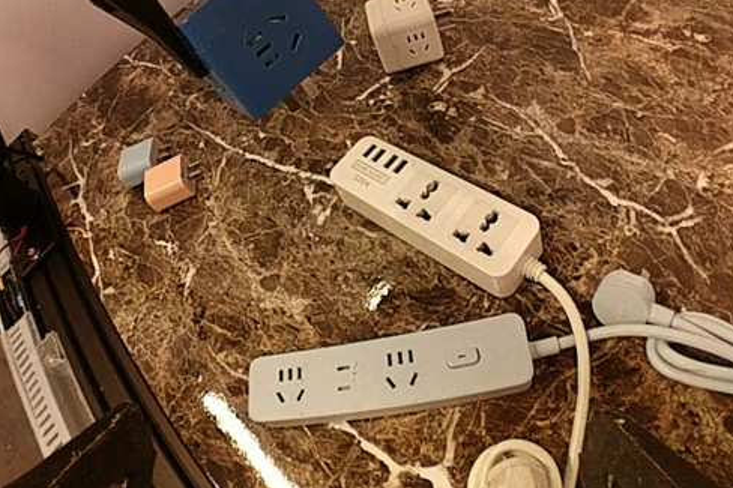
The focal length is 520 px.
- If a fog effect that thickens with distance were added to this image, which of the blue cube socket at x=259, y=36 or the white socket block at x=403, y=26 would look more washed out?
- The white socket block.
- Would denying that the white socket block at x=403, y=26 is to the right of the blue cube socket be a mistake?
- Yes.
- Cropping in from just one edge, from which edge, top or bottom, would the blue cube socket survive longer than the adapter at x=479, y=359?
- Bottom.
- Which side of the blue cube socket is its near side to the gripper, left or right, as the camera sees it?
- Right.
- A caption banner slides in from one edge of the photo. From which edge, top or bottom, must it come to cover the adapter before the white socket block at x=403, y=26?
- Bottom.
